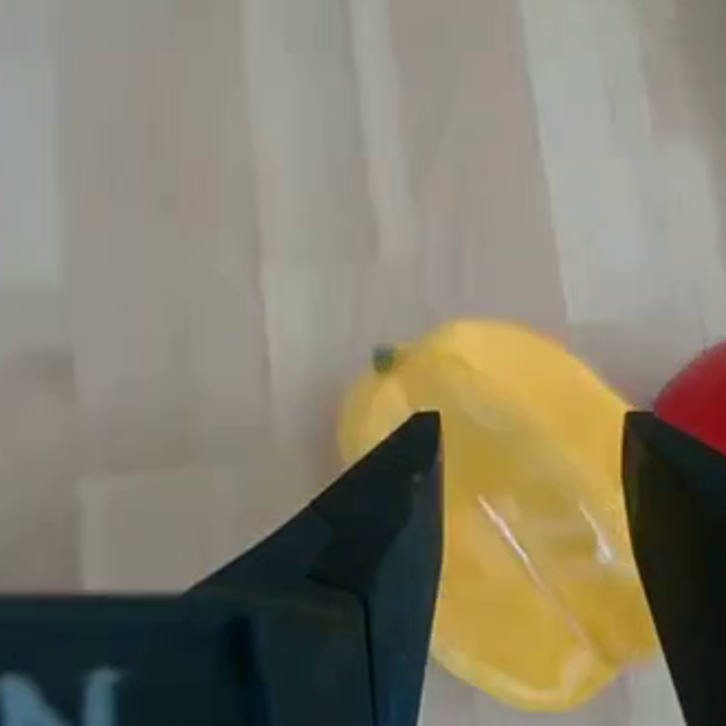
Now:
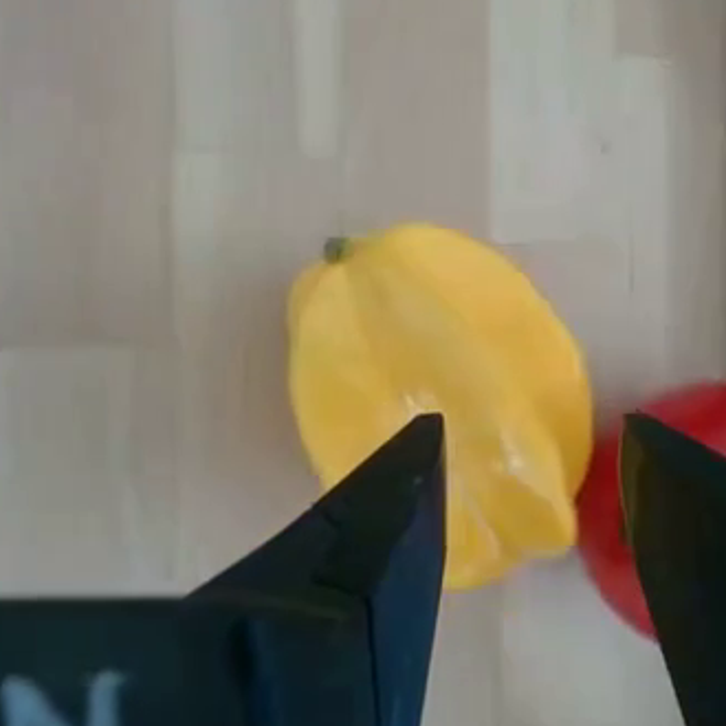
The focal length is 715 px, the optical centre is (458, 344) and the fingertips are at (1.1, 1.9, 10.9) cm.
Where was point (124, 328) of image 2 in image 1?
[223, 445]
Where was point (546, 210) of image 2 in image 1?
[613, 286]
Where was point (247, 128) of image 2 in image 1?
[328, 237]
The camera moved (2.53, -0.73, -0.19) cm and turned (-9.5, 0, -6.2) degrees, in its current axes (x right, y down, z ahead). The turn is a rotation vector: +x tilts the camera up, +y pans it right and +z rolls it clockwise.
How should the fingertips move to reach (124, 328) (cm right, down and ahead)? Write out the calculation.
In image 1: (223, 445)
Lens distortion: small
Corrected for the turn = (223, 445) rotated by (9.5, 0, 6.2) degrees = (221, 300)
Shift in x = 221 - 124 = 97 px
Pixels from centre = 221 - 458 = -237 px
Depth = (focal length * move right - pixels from centre * move ahead) / shift = (715 * 2.53 - (-237) * (-0.19)) / 97 = (1808.95 - 45.03) / 97 = 1763.92 / 97 = 18.2 cm
Right of the camera = (x - centre x) * depth / focal length = (124 - 458) * 18.2 / 715 = -8.5 cm
Down from the camera = (y - centre y) * depth / focal length = (328 - 344) * 18.2 / 715 = -0.4 cm
Offset = (right, down, depth) - fingertips = (-8.5, -0.4, 18.2) - (1.1, 1.9, 10.9) = (-9.6, -2.3, 7.3) cm
Between the fingers? no
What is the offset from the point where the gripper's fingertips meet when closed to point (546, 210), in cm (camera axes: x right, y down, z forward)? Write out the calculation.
In image 1: (613, 286)
Lens distortion: small
Corrected for the turn = (613, 286) rotated by (9.5, 0, 6.2) degrees = (629, 182)
Shift in x = 629 - 546 = 83 px
Pixels from centre = 629 - 458 = 171 px
Depth = (focal length * move right - pixels from centre * move ahead) / shift = (715 * 2.53 - 171 * (-0.19)) / 83 = (1808.95 - (-32.49)) / 83 = 1841.44 / 83 = 22.2 cm
Right of the camera = (x - centre x) * depth / focal length = (546 - 458) * 22.2 / 715 = 2.7 cm
Down from the camera = (y - centre y) * depth / focal length = (210 - 344) * 22.2 / 715 = -4.2 cm
Offset = (right, down, depth) - fingertips = (2.7, -4.2, 22.2) - (1.1, 1.9, 10.9) = (1.6, -6.1, 11.3) cm
Between the fingers? no
